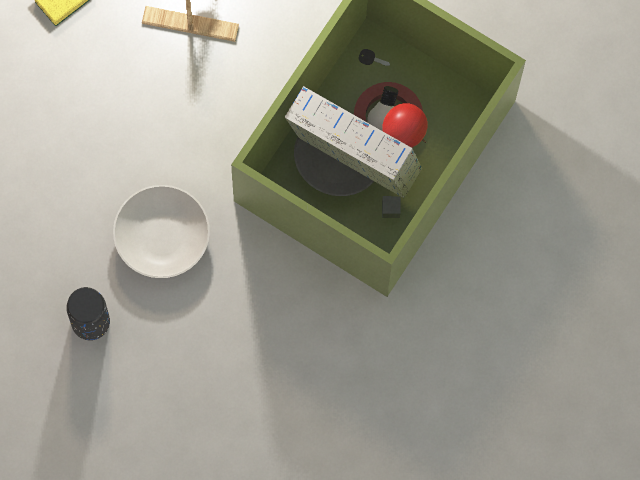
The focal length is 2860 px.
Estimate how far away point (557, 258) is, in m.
4.709
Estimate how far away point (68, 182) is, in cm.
473.3
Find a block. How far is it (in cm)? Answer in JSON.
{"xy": [391, 207], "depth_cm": 469.5}
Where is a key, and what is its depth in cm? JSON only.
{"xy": [370, 58], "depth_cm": 478.7}
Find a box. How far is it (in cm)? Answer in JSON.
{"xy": [354, 142], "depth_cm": 452.7}
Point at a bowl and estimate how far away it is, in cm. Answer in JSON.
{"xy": [161, 231], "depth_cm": 471.0}
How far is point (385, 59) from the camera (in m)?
4.789
